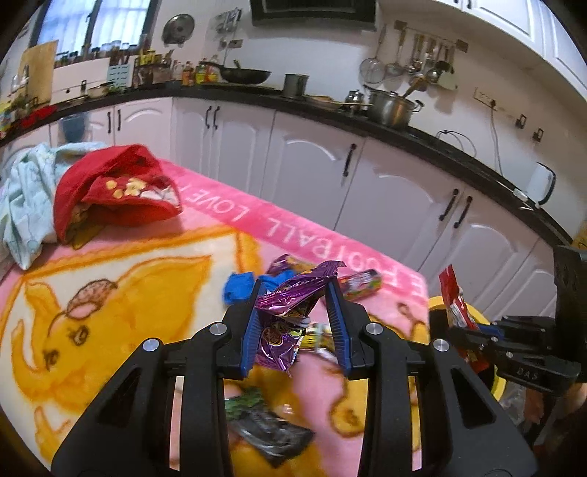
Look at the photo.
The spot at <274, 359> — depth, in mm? 109 millimetres
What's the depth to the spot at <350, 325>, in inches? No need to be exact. 3 inches
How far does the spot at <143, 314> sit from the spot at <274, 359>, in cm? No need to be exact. 18 centimetres
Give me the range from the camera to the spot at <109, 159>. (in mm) 237 millimetres
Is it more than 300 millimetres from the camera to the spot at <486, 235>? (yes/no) yes
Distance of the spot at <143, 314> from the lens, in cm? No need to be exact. 20 centimetres
